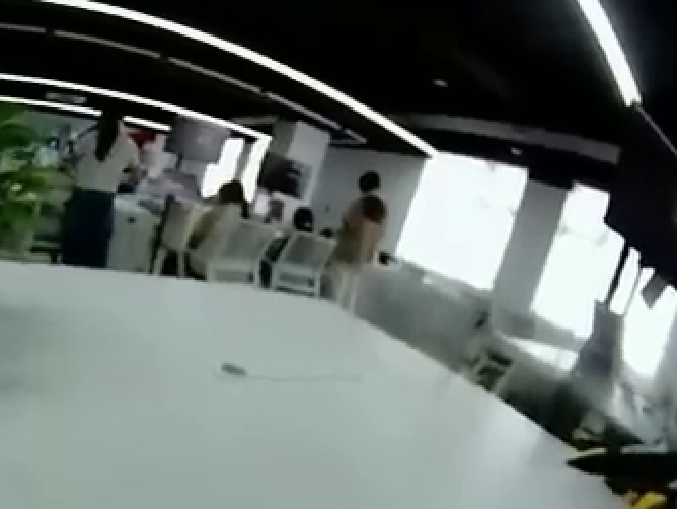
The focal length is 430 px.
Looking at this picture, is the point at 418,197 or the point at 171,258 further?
the point at 418,197

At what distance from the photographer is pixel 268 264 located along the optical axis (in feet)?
11.17

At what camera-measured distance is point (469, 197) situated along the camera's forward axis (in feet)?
17.61

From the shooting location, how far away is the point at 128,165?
8.470 ft

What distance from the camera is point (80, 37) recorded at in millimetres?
3865

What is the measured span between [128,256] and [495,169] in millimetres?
4351

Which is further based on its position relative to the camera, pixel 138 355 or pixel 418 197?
pixel 418 197

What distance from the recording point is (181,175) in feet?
11.26

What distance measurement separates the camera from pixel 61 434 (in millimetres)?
324

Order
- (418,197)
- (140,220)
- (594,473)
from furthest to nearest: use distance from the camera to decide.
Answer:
(418,197)
(140,220)
(594,473)

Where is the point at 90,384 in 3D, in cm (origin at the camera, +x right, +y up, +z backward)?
(-29.8, -14.5, -43.7)

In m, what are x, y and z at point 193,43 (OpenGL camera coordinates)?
(-1.511, 2.516, -4.329)

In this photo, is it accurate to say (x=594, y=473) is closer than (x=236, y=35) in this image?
Yes

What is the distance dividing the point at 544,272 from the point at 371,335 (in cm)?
404.5

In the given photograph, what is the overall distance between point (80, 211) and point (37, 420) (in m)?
2.45

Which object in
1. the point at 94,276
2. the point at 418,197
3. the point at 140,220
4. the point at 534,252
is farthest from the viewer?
the point at 418,197

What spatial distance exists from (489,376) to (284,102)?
15.874 ft

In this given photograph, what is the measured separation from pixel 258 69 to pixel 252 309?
15.548 ft

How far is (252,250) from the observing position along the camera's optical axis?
9.997 ft

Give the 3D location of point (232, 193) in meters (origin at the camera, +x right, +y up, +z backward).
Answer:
(-0.738, 0.450, -2.992)

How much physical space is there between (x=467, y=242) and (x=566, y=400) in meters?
4.44

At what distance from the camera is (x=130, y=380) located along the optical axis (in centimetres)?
48.6

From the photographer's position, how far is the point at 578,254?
14.197 feet
